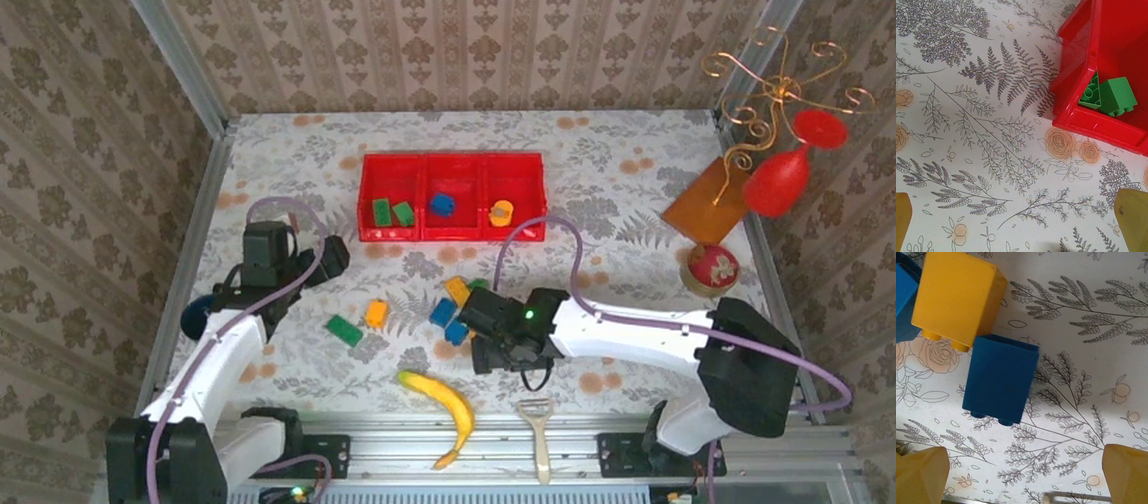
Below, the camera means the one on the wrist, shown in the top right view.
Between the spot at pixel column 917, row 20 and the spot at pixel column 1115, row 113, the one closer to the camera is the spot at pixel column 917, row 20.
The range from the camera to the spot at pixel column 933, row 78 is 20.7cm.
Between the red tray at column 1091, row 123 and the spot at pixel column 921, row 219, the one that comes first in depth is the spot at pixel column 921, row 219.
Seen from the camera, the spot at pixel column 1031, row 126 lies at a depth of 23.4cm.
